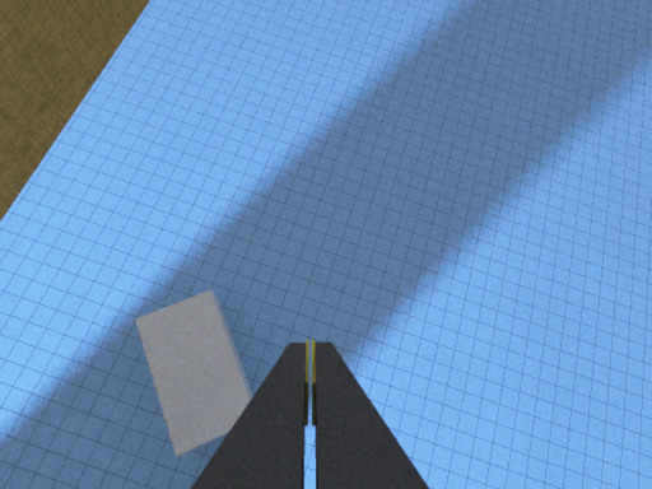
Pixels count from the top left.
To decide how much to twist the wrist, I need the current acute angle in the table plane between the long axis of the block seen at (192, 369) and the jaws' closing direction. About 67 degrees.
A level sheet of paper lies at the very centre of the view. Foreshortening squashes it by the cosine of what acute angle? About 19 degrees.
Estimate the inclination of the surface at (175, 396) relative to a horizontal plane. About 0 degrees.
